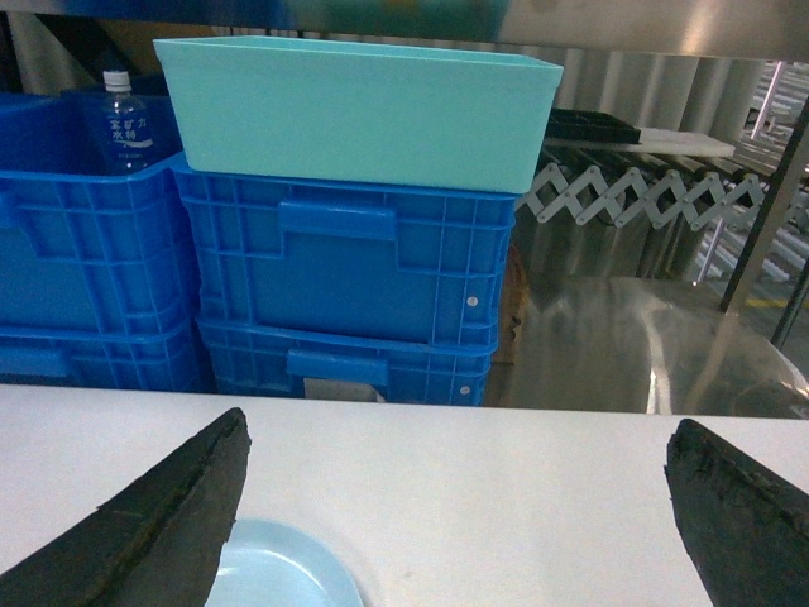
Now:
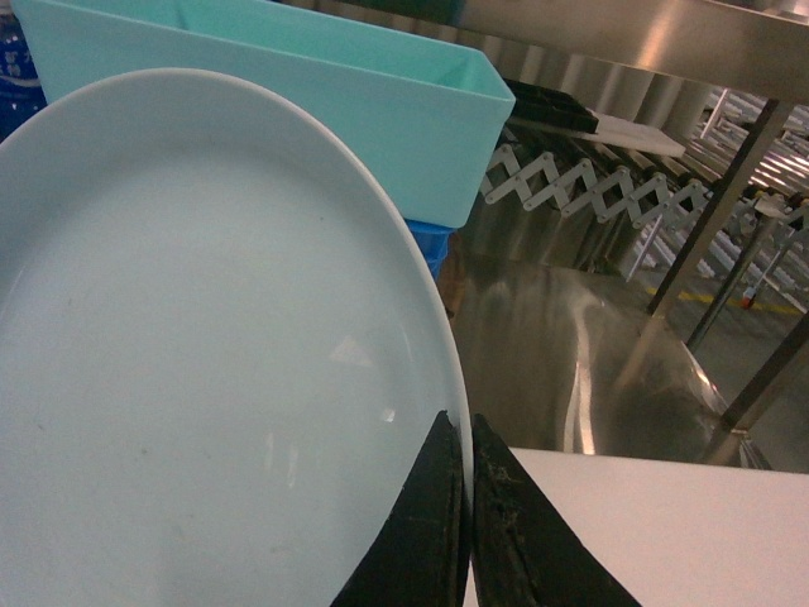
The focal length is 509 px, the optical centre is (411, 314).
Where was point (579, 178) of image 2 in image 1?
[629, 188]
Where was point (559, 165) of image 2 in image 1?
[607, 177]
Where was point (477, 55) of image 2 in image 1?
[516, 56]
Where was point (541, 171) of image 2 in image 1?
[589, 185]
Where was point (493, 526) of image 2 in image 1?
on the gripper
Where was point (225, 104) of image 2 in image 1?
moved
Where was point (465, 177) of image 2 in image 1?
[523, 144]
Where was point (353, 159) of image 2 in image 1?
moved
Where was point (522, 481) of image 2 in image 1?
on the gripper
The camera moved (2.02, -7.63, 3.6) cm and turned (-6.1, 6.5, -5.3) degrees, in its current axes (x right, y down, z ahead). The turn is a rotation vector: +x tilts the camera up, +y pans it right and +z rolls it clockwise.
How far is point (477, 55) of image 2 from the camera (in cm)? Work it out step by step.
Match in image 1: (516, 56)
Lens distortion: small
Without the rotation = (516, 56) rotated by (6.1, -6.5, 5.3) degrees = (488, -1)
Shift in y = -1 - 55 = -56 px
Pixels from centre = -1 - 314 = -315 px
Depth = (focal length × move down - pixels from centre × move ahead) / shift = (509 × (-7.63) - (-315) × 3.6) / (-56) = (-3883.67 - (-1134)) / (-56) = -2749.67 / (-56) = 49.1 cm
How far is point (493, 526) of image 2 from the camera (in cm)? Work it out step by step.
Match in image 1: it moves with the camera, so can't triangulate
Depth by eye ≈ 7.3 cm
